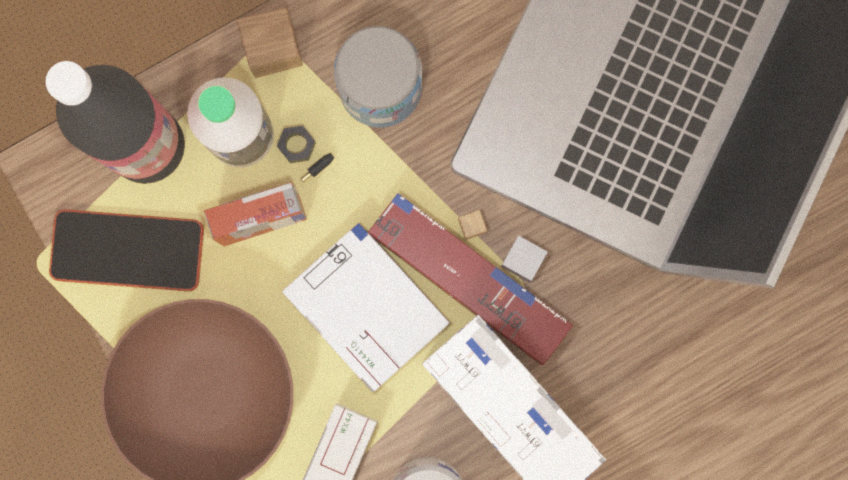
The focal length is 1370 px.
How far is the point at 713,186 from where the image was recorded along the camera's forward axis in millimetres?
1281

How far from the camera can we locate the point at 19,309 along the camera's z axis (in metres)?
2.010

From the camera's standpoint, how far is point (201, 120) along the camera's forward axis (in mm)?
1194

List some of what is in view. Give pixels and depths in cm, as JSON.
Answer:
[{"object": "bottle", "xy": [116, 121], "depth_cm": 110.9}, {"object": "phone", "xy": [126, 250], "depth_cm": 130.8}]

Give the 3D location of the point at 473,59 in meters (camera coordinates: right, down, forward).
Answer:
(0.048, -0.176, 1.335)

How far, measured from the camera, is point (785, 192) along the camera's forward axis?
1.147 m

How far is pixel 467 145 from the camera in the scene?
1.315 metres

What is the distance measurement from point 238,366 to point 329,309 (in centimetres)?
10.5

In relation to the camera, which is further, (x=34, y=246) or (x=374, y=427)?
(x=34, y=246)

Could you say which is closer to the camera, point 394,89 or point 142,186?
point 394,89

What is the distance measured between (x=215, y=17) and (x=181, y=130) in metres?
0.769

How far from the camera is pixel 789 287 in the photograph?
1.316 metres

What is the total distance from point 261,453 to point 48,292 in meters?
0.856

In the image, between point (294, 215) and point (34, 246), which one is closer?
point (294, 215)

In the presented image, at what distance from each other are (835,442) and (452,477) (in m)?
0.384

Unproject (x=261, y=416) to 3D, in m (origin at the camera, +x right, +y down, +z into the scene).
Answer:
(-0.153, 0.166, 1.291)

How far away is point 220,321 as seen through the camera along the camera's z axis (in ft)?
4.226

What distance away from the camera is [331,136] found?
1327mm
